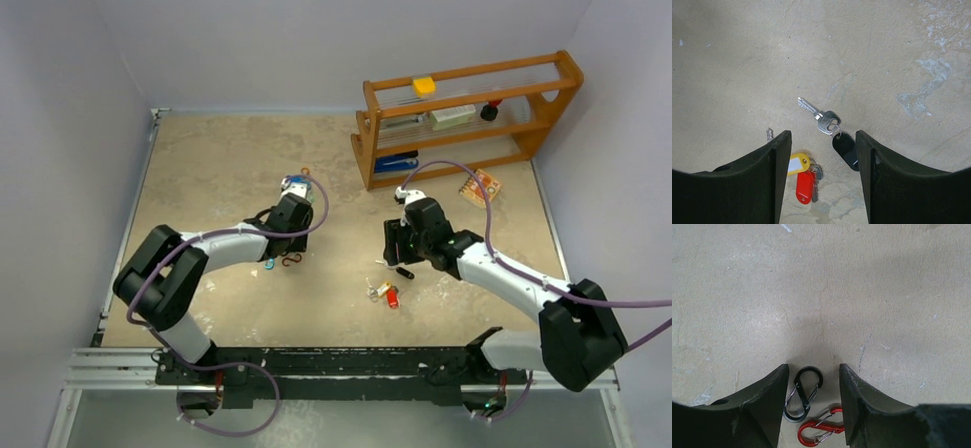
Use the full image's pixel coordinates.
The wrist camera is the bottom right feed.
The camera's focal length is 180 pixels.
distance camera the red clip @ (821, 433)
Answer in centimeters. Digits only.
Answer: 16.2
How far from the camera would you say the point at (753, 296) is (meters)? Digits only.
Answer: 0.143
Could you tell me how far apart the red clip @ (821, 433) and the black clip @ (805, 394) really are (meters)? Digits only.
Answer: 0.040
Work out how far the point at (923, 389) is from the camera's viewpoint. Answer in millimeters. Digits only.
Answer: 155
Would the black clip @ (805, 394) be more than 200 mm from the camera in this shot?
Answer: Nope
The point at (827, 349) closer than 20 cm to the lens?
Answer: Yep
